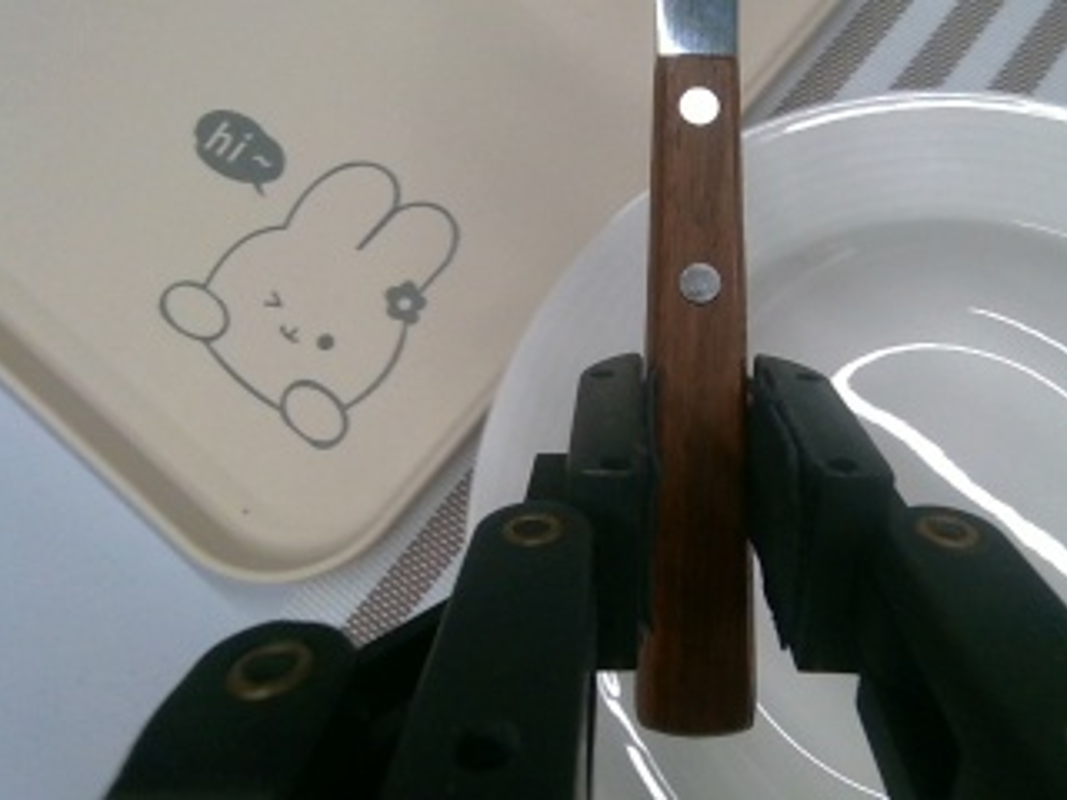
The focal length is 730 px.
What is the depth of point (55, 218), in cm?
20.5
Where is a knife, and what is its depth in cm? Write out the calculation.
Pixel: (698, 335)
Edges: (648, 368), (745, 368)
Size in pixels = 745 - 648 = 97 px
Actual size ≈ 1.2 cm
Depth = focal length * actual size / size in pixels = 730 * 1.2 / 97 = 9.0 cm
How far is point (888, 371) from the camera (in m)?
0.18
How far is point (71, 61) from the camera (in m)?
0.22
